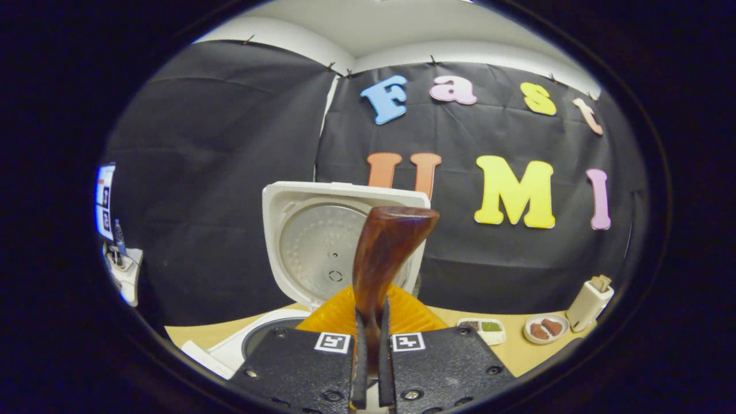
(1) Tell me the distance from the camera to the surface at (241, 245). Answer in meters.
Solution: 0.684 m
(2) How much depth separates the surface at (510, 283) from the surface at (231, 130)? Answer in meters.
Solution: 0.119 m
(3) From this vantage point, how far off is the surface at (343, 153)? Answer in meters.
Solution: 0.863 m
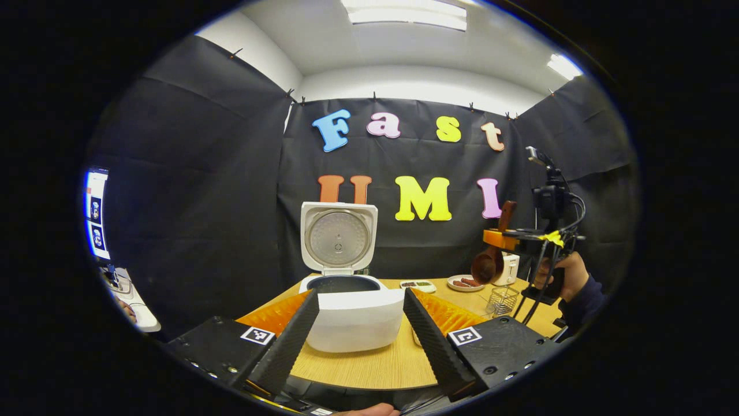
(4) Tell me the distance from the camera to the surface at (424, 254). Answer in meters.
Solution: 0.964 m
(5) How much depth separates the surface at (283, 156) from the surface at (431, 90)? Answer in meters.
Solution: 0.174 m
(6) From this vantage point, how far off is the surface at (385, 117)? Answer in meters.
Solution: 1.065 m
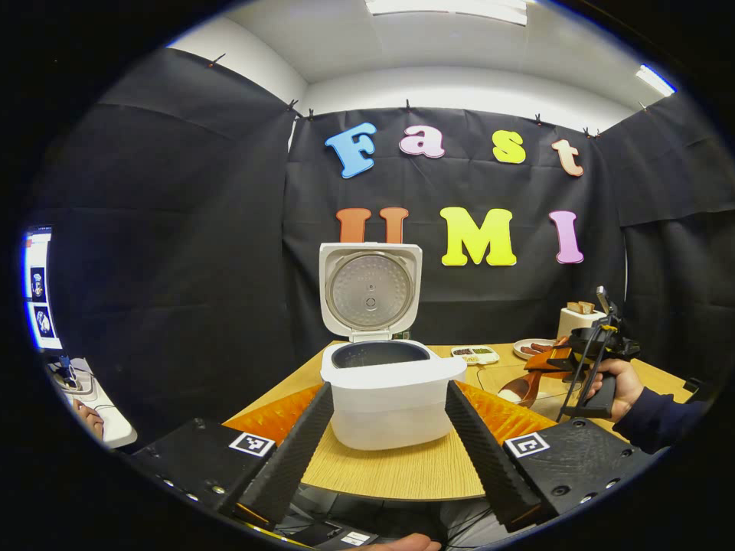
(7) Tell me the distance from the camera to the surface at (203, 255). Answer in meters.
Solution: 0.696 m
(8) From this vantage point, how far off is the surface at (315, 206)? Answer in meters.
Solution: 1.033 m
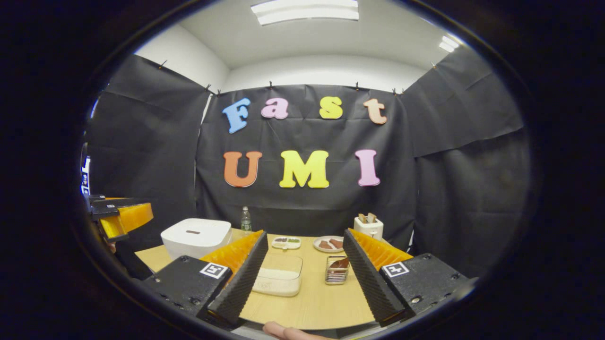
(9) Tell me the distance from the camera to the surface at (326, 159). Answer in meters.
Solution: 1.151 m
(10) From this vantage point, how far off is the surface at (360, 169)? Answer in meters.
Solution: 1.091 m
